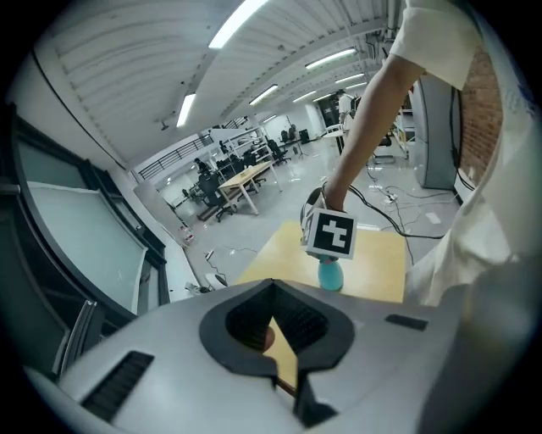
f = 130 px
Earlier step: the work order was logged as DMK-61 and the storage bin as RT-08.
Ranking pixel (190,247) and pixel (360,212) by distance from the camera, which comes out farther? Pixel (190,247).
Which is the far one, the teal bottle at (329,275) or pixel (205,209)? I'd go with pixel (205,209).
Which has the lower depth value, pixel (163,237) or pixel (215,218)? It looks like pixel (163,237) is nearer.
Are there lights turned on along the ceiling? Yes
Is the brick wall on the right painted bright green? No
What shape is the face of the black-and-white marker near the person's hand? Square
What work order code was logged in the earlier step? DMK-61
